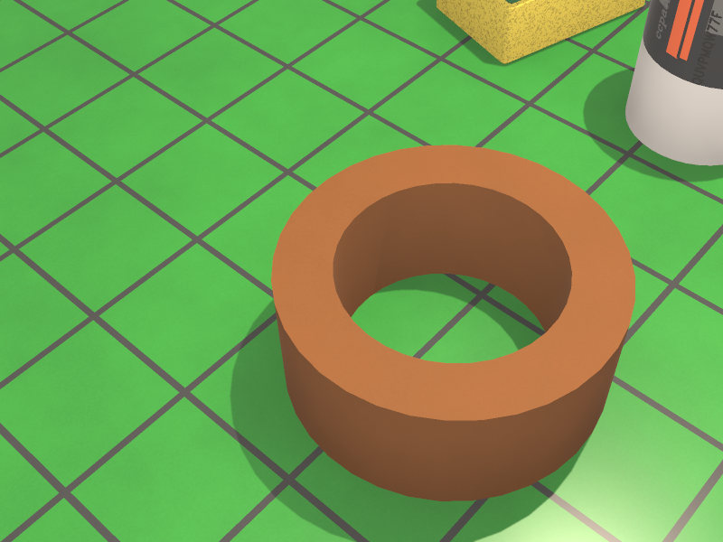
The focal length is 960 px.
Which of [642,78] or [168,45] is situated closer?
[642,78]

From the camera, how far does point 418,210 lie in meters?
0.34

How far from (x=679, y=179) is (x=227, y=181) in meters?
0.19

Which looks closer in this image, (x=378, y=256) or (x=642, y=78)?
(x=378, y=256)

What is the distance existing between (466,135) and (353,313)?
4.31 inches

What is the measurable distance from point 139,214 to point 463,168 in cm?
13.9

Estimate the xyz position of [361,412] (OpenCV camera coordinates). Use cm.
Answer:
(0.0, 4.1, 28.0)

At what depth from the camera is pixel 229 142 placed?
42.0cm

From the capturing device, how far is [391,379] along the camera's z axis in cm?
27.8

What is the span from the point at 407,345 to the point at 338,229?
5.5 centimetres

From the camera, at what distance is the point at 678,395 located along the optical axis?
1.080 feet

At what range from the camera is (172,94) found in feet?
1.45

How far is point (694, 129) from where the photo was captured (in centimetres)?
39.0

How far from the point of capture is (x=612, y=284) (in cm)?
30.0

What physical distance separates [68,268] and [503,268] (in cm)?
16.8

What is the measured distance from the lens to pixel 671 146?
402 millimetres

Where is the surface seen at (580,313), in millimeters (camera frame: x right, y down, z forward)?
(67, 13, 292)

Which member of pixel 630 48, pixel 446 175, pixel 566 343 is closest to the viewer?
pixel 566 343

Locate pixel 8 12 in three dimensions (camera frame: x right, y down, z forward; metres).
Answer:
(-0.180, -0.132, 0.488)

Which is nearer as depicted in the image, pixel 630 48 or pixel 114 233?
pixel 114 233

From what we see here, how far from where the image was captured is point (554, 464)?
0.31 metres

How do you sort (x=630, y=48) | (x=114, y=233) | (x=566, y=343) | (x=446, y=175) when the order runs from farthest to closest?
1. (x=630, y=48)
2. (x=114, y=233)
3. (x=446, y=175)
4. (x=566, y=343)

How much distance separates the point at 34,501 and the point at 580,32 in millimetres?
322
